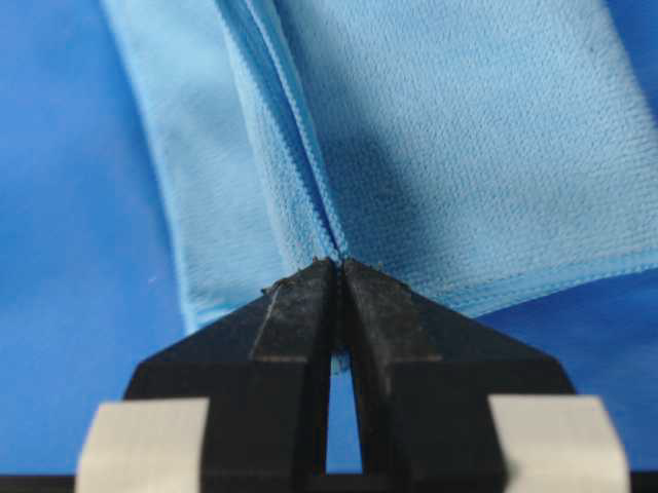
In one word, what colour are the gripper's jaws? Black
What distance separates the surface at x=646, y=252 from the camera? The picture puts the surface at x=646, y=252 at a depth of 17.9 centimetres.
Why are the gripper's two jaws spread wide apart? They aren't spread apart; the two jaws are closed together.
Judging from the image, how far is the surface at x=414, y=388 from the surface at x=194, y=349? A straight line from the surface at x=414, y=388 to the surface at x=194, y=349 would be 3.2 centimetres long.
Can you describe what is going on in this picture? A dark gripper with two jaws is closed at the edge of a folded light blue cloth, pinching or touching a fold of it. The cloth lies on a deeper blue surface. Pale blocks show on either side of the gripper at the bottom.
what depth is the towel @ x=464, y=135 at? The towel @ x=464, y=135 lies at roughly 18.7 centimetres from the camera.
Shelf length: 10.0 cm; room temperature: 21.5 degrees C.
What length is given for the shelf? 10.0 cm
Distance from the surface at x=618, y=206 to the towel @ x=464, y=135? The towel @ x=464, y=135 and the surface at x=618, y=206 are 4.6 centimetres apart.
